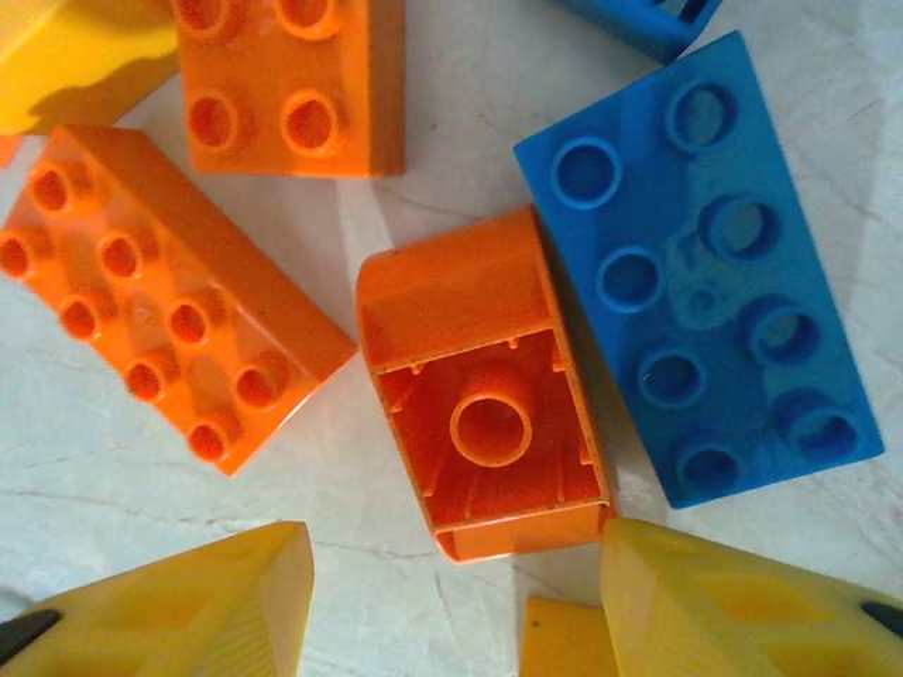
Q: Scanning this image left to right, as in English, would you reach the orange plate at (292, 83) after or before the centre? Return JSON.
A: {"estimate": "before"}
Q: If something struck the orange plate at (292, 83) on its right as seen in the photo, would the orange plate at (292, 83) move toward the middle or the edge of the frame? Return JSON.
A: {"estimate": "the edge"}
Q: Reading the image from left to right, which do you come to first, the orange lego at (148, 275) or the blue brick at (666, 198)? Return JSON.
A: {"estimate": "the orange lego"}
Q: Which side of the blue brick at (666, 198) needs a block so the orange lego at (148, 275) can't slide sideways into it, right or left, from the camera's view? Return JSON.
A: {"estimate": "left"}
